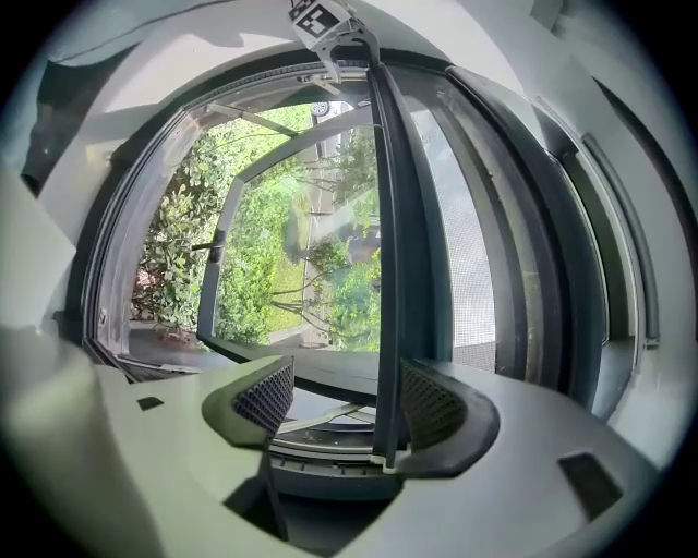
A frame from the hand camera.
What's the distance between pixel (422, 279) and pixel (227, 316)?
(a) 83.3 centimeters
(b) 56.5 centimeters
(b) 56.5 centimeters
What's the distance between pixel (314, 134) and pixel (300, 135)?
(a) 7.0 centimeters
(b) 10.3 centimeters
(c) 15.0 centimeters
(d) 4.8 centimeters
(d) 4.8 centimeters
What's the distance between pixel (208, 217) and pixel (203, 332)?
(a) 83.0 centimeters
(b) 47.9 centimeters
(b) 47.9 centimeters
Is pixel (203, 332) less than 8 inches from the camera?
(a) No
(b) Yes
(a) No
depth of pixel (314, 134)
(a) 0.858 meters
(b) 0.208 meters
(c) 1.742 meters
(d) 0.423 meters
(d) 0.423 meters
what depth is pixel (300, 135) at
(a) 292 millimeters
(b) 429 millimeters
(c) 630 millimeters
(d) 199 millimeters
(b) 429 millimeters
